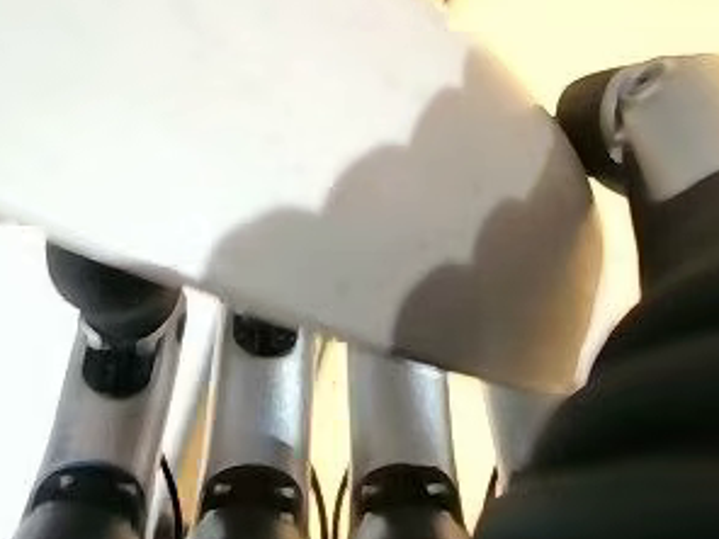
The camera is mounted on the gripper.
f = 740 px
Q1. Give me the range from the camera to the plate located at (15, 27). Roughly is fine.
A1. Around 0.06 metres.

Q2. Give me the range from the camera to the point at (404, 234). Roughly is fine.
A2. Around 0.08 metres.

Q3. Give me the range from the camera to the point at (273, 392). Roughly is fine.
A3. Around 0.12 metres.

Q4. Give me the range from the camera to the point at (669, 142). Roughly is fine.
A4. Around 0.08 metres.

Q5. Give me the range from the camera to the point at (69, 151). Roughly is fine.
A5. Around 0.06 metres.

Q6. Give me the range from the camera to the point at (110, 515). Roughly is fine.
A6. Around 0.10 metres.

